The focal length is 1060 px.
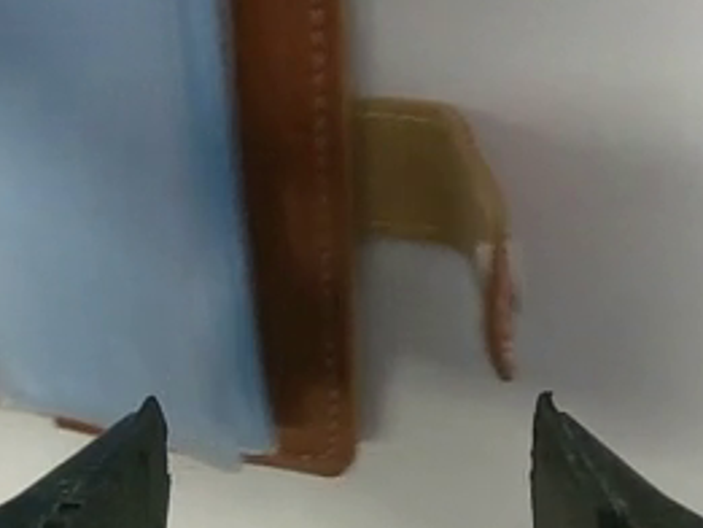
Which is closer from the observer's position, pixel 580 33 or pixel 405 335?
pixel 580 33

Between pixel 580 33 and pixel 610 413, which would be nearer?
pixel 580 33

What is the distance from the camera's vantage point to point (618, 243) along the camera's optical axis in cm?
15.1

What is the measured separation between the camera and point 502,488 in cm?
17.4

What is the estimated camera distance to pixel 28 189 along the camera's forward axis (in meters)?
0.165

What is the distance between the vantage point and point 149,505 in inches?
5.40

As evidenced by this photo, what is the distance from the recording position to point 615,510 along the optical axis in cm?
10.2

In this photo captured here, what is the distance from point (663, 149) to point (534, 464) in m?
0.047

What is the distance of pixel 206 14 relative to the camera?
0.143 m

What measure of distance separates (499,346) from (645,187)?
0.034 meters

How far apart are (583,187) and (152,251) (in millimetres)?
65

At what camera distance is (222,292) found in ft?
0.522

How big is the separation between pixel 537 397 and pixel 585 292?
0.020 m

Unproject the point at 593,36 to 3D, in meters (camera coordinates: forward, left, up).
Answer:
(0.140, -0.032, 0.030)

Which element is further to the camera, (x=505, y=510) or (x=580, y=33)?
(x=505, y=510)

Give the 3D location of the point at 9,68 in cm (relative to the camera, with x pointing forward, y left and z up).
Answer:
(15.7, 5.0, 2.8)

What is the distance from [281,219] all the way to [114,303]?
0.031 meters

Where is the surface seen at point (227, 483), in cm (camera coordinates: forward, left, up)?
(19.2, 2.2, -4.0)

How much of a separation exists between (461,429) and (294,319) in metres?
0.033

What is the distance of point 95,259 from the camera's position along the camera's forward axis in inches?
6.53

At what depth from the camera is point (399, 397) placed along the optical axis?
17.3 centimetres
